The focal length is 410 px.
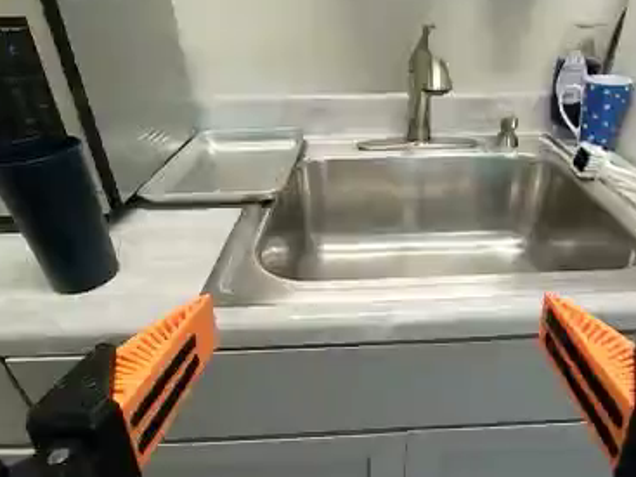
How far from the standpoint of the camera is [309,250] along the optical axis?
0.81m

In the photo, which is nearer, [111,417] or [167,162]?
[111,417]

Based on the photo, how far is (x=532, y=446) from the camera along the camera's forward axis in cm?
50.8

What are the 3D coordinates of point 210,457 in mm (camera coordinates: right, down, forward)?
(-128, 265, 538)

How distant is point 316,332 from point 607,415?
0.33m

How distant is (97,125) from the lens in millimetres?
538

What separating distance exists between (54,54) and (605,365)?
22.52 inches

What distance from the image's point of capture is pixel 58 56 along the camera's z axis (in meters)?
0.47

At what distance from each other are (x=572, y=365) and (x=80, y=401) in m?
0.16

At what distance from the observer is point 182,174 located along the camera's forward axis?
0.73m

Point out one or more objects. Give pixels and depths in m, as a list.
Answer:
- shallow metal tray (222, 169): 0.749 m

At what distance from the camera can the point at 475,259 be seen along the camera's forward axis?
77.6 cm

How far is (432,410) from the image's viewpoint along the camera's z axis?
48.3 cm

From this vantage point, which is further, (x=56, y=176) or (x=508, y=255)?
(x=508, y=255)

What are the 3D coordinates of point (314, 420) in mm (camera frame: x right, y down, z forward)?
(-2, 212, 499)

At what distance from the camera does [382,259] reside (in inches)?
31.53

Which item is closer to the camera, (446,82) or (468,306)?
(468,306)

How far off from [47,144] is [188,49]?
0.47 meters
